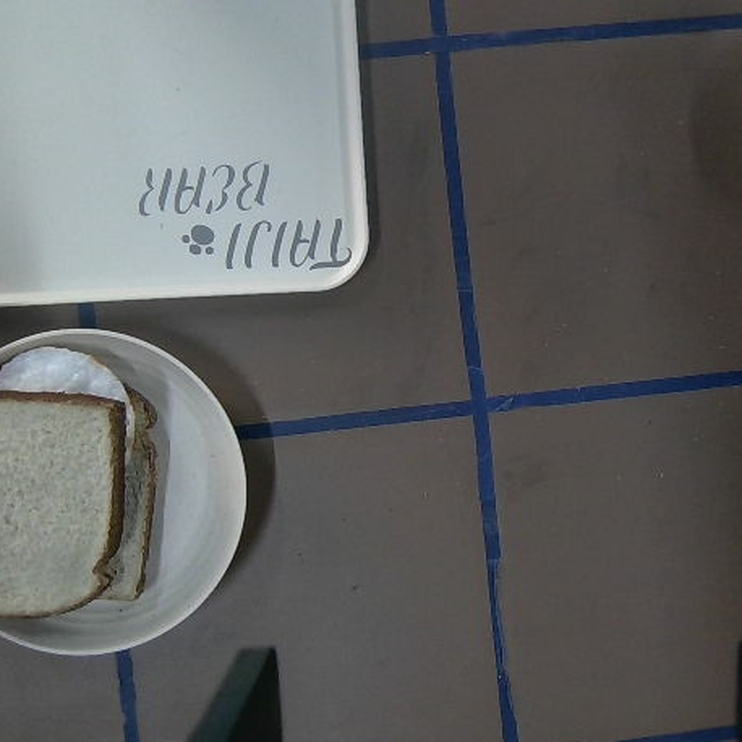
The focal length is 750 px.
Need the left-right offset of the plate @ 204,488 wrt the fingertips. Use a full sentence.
To line the gripper up with the plate @ 204,488, it needs to move 6.6 inches left.
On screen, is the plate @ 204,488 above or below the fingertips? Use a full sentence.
In the picture, the plate @ 204,488 is above the fingertips.
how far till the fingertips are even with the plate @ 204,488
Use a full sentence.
Along where the gripper points, the separation between its tips and the plate @ 204,488 is 12.6 inches.
